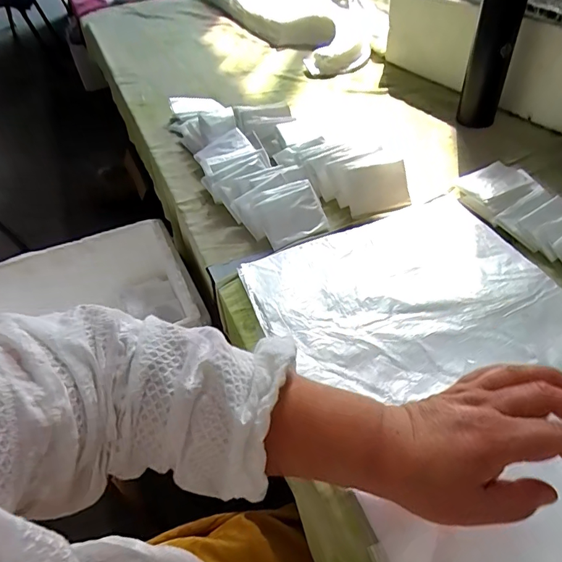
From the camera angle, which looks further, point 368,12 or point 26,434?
point 368,12

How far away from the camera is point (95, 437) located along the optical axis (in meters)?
0.27

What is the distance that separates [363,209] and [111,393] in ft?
1.39

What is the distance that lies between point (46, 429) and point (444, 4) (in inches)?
39.03

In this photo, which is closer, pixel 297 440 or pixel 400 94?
pixel 297 440

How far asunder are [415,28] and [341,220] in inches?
23.74

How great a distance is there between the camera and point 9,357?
0.25 m

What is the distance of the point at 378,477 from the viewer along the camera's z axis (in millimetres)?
287

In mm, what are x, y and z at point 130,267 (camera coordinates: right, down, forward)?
(-254, -22, 756)

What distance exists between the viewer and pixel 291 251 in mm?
556

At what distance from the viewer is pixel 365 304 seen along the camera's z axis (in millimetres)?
482

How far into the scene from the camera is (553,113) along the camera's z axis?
0.70 meters

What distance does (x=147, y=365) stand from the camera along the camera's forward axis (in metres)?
0.29

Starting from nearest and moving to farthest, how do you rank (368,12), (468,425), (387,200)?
(468,425) < (387,200) < (368,12)

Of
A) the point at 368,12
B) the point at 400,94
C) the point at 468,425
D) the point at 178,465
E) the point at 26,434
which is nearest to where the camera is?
the point at 26,434

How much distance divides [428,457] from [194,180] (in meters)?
0.56

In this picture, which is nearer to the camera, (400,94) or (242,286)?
(242,286)

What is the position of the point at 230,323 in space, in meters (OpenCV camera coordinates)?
(-0.057, 0.048, 0.501)

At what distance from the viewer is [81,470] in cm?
27.8

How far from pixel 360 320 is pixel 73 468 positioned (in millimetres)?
297

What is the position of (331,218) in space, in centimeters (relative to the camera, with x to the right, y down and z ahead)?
(7.1, -8.7, 60.8)

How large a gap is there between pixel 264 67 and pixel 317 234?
64.1 cm

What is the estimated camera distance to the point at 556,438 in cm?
25.6
